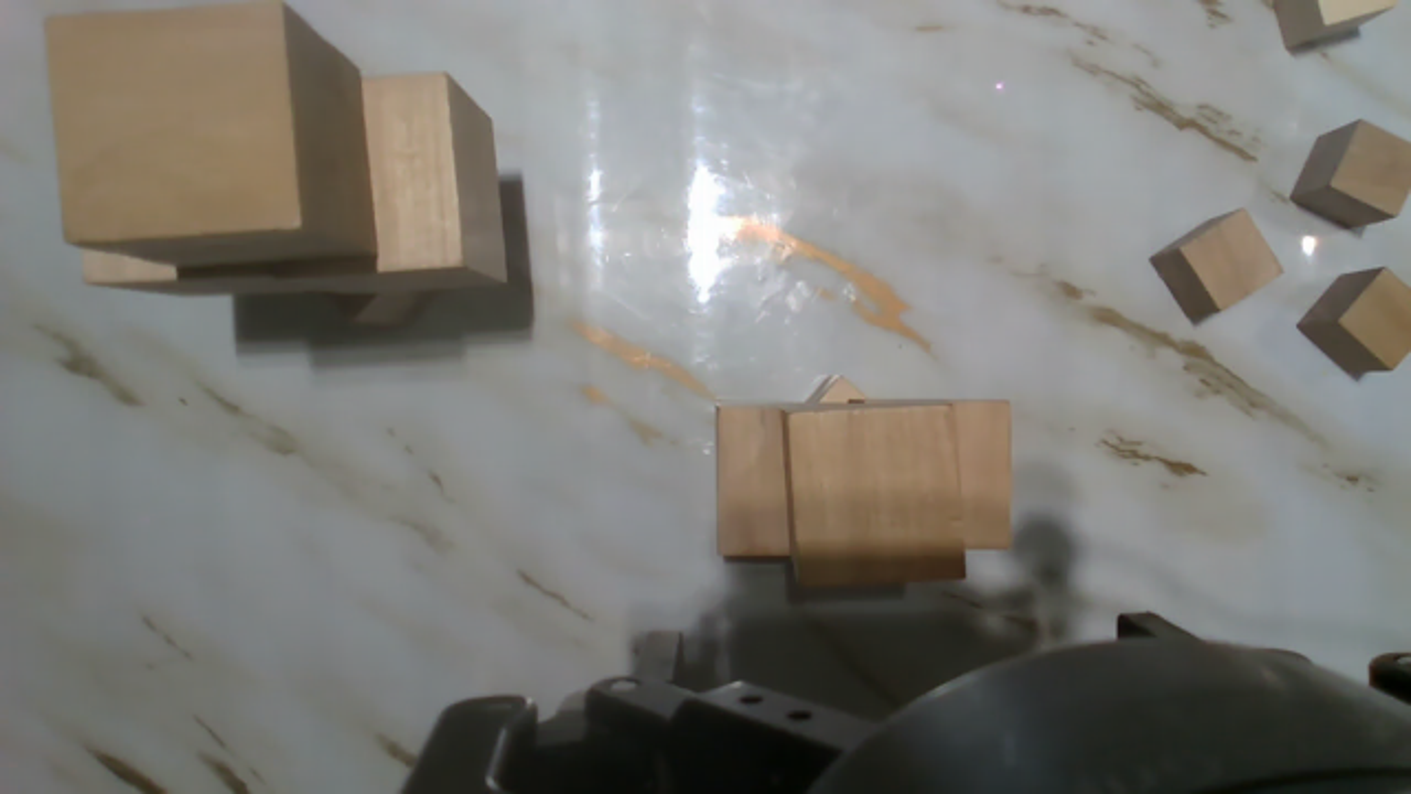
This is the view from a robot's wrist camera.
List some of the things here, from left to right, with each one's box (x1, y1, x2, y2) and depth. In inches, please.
- wooden block: [46, 2, 377, 265]; 9.9 in
- wooden block: [84, 75, 507, 296]; 12.3 in
- wooden block: [331, 291, 430, 329]; 14.8 in
- wooden block: [717, 406, 789, 560]; 12.9 in
- wooden block: [785, 404, 963, 587]; 11.2 in
- wooden block: [807, 375, 864, 404]; 14.9 in
- wooden block: [952, 401, 1012, 549]; 13.0 in
- wooden block: [1151, 210, 1283, 322]; 15.6 in
- wooden block: [1290, 121, 1411, 227]; 15.5 in
- wooden block: [1299, 269, 1411, 377]; 15.6 in

